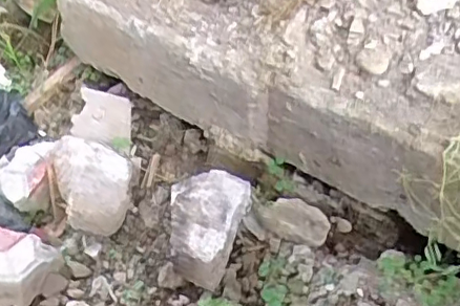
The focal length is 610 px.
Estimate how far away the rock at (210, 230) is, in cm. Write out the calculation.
Edge pixels: (210, 169), (210, 291)
Physical size ≈ 16.5 cm
Size in pixels = 291 − 169 = 122 px
Depth = focal length × physical size ÷ size in pixels = 610 × 16.5 ÷ 122 = 82.5 cm
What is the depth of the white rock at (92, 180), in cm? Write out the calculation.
Edge pixels: (93, 141), (93, 234)
Physical size ≈ 14.1 cm
Size in pixels = 234 − 141 = 93 px
Depth = focal length × physical size ÷ size in pixels = 610 × 14.1 ÷ 93 = 92.5 cm
